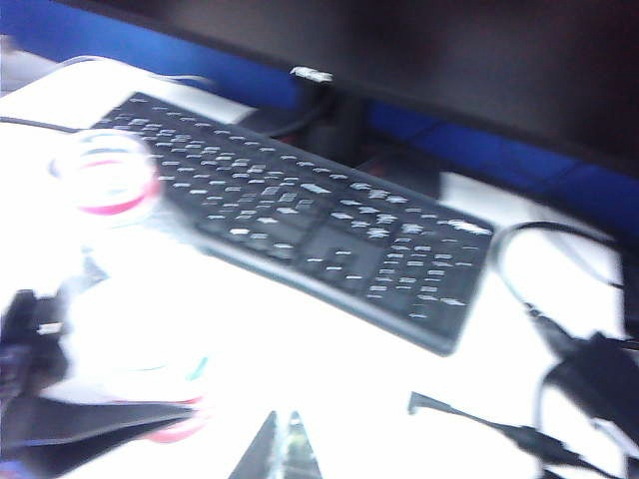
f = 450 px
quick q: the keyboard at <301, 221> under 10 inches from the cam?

No

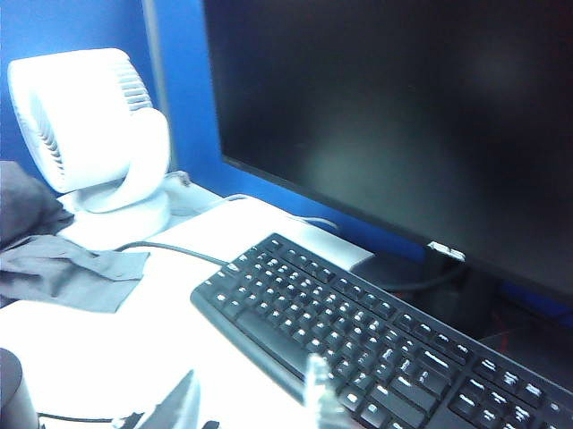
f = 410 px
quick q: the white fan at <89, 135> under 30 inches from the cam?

Yes

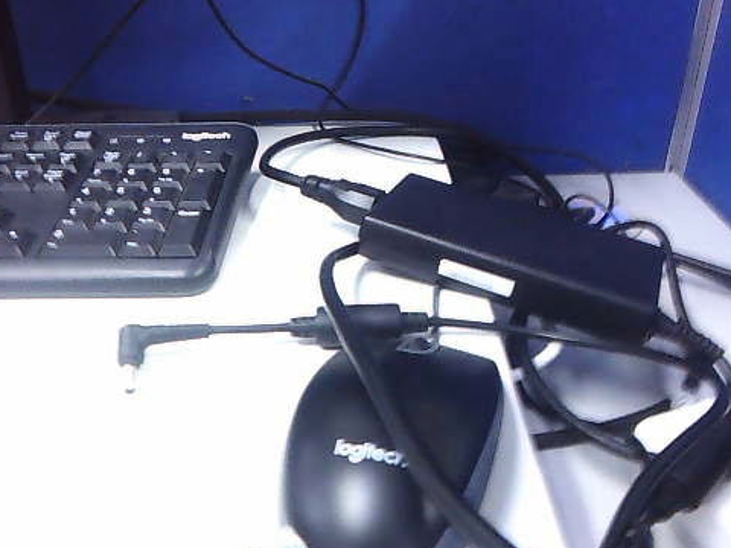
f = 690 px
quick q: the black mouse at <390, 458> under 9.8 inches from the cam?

Yes

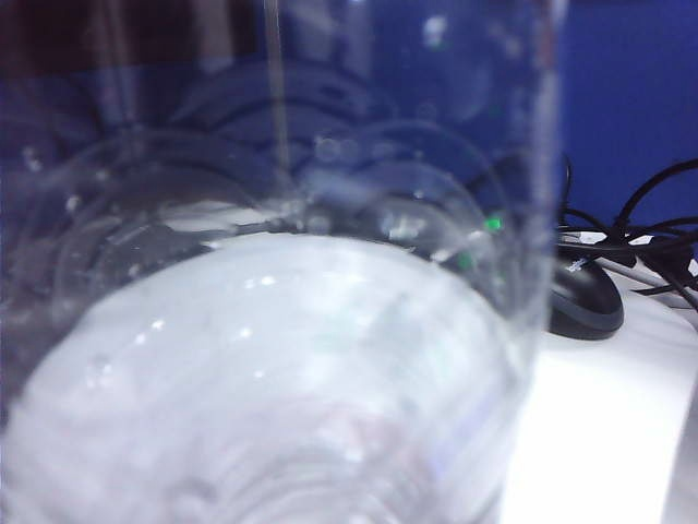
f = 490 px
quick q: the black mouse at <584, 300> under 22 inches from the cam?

Yes

